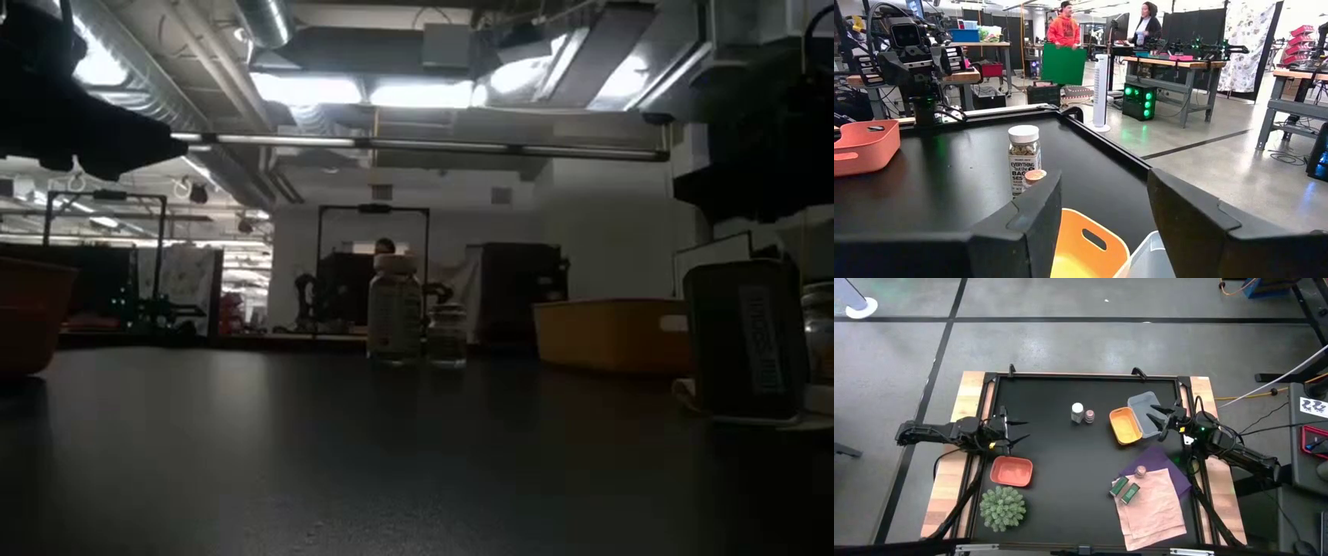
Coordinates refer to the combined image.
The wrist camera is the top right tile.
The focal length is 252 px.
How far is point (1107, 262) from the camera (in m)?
0.25
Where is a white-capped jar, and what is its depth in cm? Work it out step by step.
Position in the image: (1023, 158)
Opposite edges: (1009, 162), (1040, 159)
Apparent size = √((1040 - 1009)² + (162 - 159)²) = 31 px
True size ≈ 4.7 cm
Depth = focal length × true size / apparent size = 252 × 4.7 / 31 = 38.2 cm
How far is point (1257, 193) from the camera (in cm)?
209.3
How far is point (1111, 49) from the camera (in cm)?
409.2
